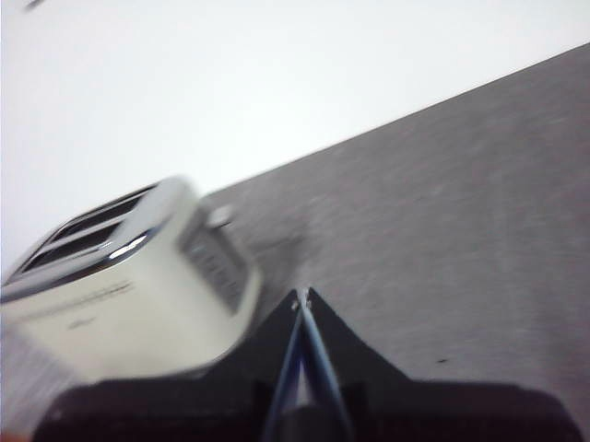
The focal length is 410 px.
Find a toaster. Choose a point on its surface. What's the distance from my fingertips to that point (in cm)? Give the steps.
Where the fingertips would meet: at (305, 319), depth ≈ 12.3 cm
Toaster: at (121, 295), depth ≈ 38.8 cm
Forward = object depth - fingertip depth = 38.8 - 12.3 = 26.5 cm
Right of the fingertips ≈ -16.9 cm
Down from the fingertips ≈ 4.1 cm
Total distance = sqrt(forward^2 + right^2 + down^2) = sqrt(26.5^2 + (-16.9)^2 + 4.1^2) = 31.7 cm
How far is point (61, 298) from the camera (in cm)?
40.0
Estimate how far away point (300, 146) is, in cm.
82.1
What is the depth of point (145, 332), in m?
0.417
